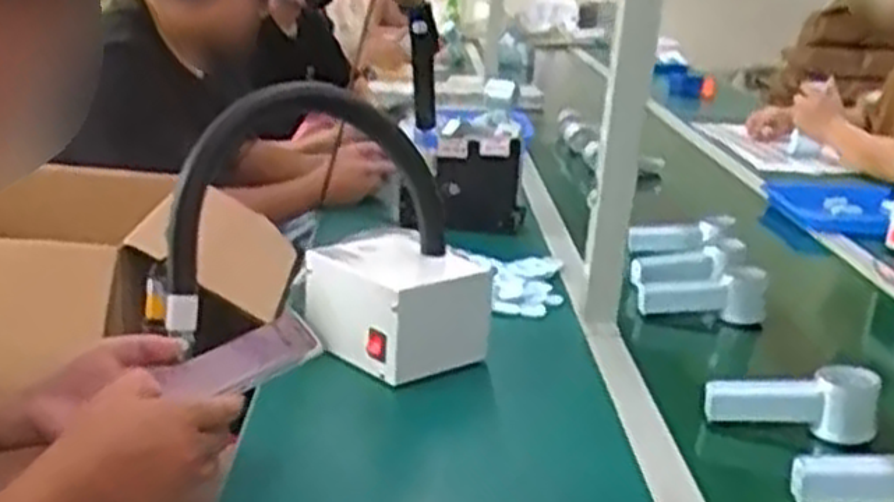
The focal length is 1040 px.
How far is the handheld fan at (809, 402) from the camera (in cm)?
98.1
